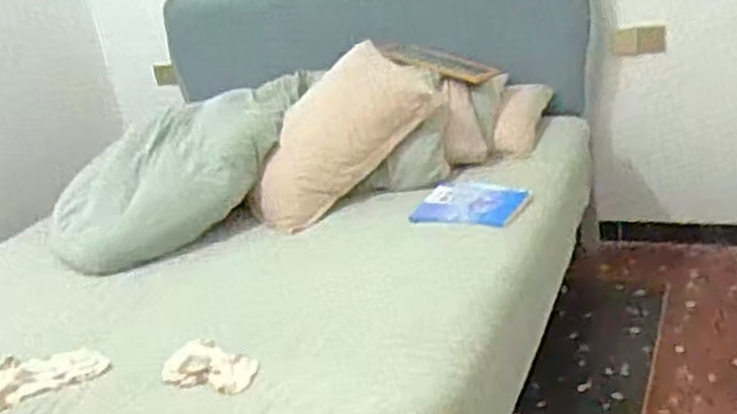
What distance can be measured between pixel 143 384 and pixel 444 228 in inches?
34.54

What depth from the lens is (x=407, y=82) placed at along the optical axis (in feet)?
7.463

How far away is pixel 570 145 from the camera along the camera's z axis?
2.573 m

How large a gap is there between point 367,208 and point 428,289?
449 millimetres

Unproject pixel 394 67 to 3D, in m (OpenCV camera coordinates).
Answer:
(0.077, -0.410, 2.288)

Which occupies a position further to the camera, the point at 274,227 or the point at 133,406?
the point at 274,227

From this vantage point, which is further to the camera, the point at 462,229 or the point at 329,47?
the point at 329,47

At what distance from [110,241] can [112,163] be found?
0.344 meters

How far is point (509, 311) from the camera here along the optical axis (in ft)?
5.802

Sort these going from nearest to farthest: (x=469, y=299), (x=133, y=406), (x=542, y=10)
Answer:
(x=133, y=406) < (x=469, y=299) < (x=542, y=10)

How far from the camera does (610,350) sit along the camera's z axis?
2190mm

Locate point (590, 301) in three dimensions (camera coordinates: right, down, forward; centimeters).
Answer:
(65.5, 28.0, 230.7)

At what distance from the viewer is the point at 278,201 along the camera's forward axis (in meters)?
2.217

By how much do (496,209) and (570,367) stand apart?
0.496 m

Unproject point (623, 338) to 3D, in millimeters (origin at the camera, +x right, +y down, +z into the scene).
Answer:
(726, 375, 2229)

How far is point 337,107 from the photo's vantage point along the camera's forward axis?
7.404 feet

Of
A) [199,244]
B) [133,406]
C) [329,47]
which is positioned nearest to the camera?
[133,406]

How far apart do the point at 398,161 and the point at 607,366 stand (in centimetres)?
81.5

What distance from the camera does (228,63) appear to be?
2862 millimetres

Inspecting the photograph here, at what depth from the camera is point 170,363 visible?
60.00 inches

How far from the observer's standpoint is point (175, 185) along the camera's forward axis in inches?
84.14

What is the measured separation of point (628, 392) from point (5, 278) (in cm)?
162.1
